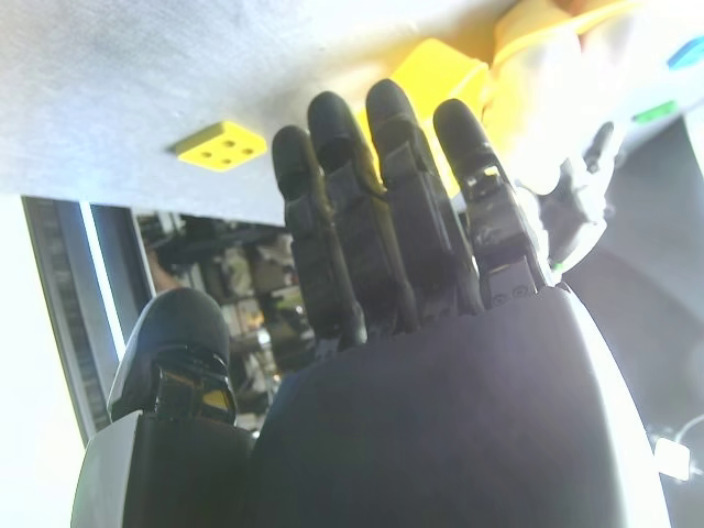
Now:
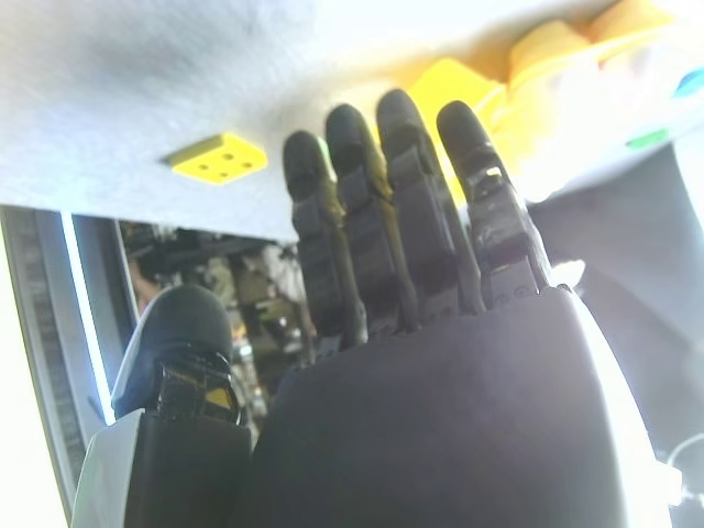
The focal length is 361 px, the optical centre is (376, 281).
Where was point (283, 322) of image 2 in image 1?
[299, 310]
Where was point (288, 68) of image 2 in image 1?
[278, 56]
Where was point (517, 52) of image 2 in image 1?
[500, 28]
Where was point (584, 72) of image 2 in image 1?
[567, 45]
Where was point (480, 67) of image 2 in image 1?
[464, 46]
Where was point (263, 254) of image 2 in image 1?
[278, 242]
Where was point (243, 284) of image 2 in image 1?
[259, 273]
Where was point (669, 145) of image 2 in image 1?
[680, 118]
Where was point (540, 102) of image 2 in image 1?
[524, 77]
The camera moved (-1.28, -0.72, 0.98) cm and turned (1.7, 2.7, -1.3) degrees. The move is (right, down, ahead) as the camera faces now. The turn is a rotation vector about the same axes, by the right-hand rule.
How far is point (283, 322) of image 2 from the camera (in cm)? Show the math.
In image 1: (299, 310)
Lens distortion: small
Corrected for the turn = (299, 310) rotated by (-1.7, -2.7, 1.3) degrees = (280, 319)
Parallax in x = 280 - 283 = -3 px, too small to triangulate
Estimated depth ~ 96.8 cm
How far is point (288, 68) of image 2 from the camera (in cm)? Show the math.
In image 1: (278, 56)
Lens distortion: small
Corrected for the turn = (278, 56) rotated by (-1.7, -2.7, 1.3) degrees = (266, 65)
Parallax in x = 266 - 288 = -22 px
Pixels from centre = 266 - 376 = -110 px
Depth = (focal length * move right - pixels from centre * move ahead) / parallax = (361 * (-1.28) - (-110) * 0.98) / (-22) = (-462.08 - (-107.8)) / (-22) = -354.28 / (-22) = 16.1 cm
